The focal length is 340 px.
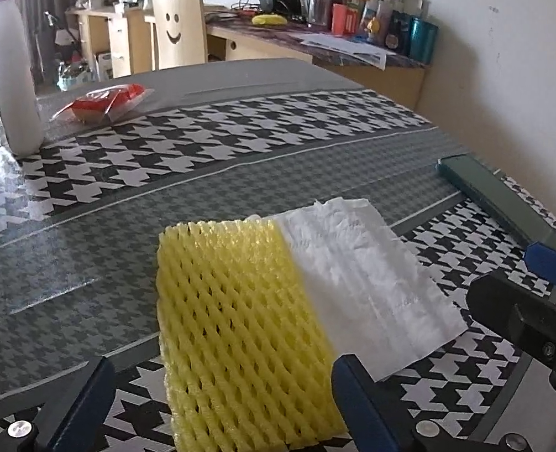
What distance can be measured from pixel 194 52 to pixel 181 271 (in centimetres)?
101.6

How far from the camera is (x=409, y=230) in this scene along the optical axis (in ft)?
0.76

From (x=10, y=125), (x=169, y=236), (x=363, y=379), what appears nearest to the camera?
(x=363, y=379)

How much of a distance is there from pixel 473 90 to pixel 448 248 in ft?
3.14

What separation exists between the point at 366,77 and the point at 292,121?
0.51 m

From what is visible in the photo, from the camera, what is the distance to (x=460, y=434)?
122 millimetres

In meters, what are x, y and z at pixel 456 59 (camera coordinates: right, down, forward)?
(0.589, -0.543, 0.895)

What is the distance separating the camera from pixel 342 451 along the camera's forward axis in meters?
0.11

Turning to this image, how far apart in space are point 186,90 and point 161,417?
364 millimetres

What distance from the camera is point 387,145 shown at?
336mm

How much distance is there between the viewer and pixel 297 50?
675 millimetres

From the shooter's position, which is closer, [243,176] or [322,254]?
[322,254]

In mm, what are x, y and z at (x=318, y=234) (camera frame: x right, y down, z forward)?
(24, 5, 201)

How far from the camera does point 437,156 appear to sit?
346 millimetres

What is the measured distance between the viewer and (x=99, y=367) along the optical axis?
86 mm

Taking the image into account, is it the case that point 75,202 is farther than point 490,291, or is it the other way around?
point 75,202

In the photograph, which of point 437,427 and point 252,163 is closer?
point 437,427

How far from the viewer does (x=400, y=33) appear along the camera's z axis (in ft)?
3.10

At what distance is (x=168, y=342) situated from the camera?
0.409ft

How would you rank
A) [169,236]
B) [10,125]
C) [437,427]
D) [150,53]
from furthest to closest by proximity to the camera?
[150,53]
[10,125]
[169,236]
[437,427]

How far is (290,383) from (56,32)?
327.9cm

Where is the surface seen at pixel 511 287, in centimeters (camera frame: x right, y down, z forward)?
(8.1, 1.7, 9.5)

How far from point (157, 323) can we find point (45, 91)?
3.20 m
